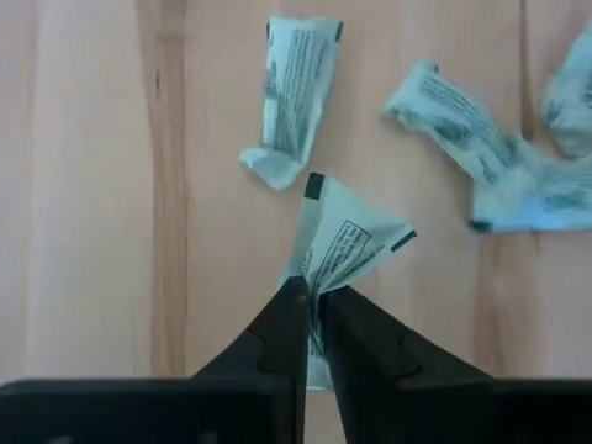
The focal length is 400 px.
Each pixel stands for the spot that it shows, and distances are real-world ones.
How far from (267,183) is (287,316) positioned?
68 millimetres

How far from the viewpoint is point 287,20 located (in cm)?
13.5

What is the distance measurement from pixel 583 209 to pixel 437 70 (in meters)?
0.064

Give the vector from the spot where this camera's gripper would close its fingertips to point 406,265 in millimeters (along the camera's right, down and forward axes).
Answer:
(32, -5, 28)

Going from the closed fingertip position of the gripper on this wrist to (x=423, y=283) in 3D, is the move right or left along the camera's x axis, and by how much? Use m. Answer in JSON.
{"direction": "right", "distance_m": 0.038}

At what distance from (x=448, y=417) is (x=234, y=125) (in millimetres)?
119

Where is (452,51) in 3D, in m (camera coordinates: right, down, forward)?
(0.055, -0.061, 0.144)

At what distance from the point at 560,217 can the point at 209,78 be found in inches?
5.01

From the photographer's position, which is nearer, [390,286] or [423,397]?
[423,397]

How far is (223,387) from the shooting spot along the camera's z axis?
3.4 cm

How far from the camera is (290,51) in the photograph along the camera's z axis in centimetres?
13.1

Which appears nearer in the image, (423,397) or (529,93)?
(423,397)

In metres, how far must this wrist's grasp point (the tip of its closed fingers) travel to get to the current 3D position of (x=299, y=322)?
0.032

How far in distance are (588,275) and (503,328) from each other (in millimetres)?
34

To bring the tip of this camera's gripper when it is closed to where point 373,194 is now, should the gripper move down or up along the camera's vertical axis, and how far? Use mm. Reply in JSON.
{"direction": "up", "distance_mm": 30}

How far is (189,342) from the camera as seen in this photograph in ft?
0.441

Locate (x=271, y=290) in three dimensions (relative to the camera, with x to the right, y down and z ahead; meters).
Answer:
(-0.008, 0.023, 0.136)

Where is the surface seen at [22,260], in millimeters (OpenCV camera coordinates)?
(-96, 14, 136)

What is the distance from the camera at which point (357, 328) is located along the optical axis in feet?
0.249

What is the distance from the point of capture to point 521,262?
13.8 centimetres

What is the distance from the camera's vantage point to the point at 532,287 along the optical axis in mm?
138

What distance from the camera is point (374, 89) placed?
0.142 metres

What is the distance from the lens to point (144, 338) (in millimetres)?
134

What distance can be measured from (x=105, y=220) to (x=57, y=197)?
0.019m
